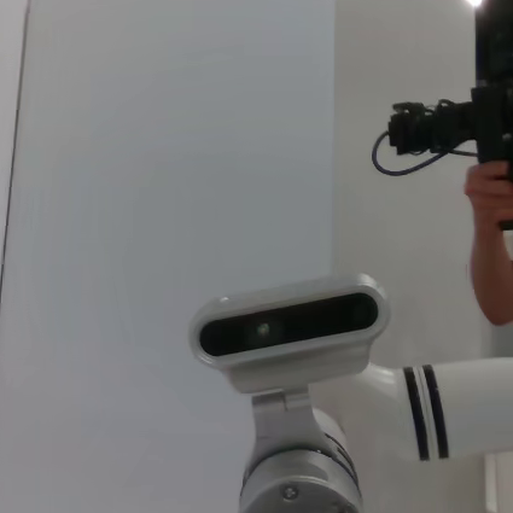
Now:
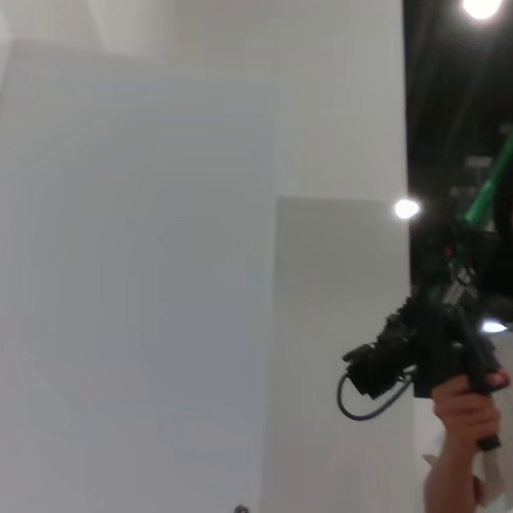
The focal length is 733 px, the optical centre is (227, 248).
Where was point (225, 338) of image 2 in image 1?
[288, 155]
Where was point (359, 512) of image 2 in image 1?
[421, 308]
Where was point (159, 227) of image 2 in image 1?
[215, 45]
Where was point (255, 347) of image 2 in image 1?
[318, 162]
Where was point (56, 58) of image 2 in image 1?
out of view
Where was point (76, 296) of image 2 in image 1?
[139, 122]
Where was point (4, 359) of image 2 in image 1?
[79, 187]
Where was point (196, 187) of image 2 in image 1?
out of view
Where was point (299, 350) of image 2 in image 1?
[361, 159]
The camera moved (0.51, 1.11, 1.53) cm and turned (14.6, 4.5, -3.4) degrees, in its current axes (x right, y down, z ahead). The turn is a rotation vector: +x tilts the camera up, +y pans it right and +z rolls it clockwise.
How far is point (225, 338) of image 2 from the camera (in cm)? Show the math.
Match in image 1: (288, 155)
Lens distortion: small
Without the rotation = (288, 155) rotated by (-14.6, -4.5, 3.4) degrees = (230, 345)
Parallax in y = 345 − 338 = 7 px, too small to triangulate
Depth ≈ 87.7 cm
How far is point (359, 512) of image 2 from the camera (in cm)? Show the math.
Match in image 1: (421, 308)
Lens distortion: small
Without the rotation = (421, 308) rotated by (-14.6, -4.5, 3.4) degrees = (360, 512)
Parallax in x = 360 − 359 = 1 px, too small to triangulate
Depth ≈ 163.2 cm
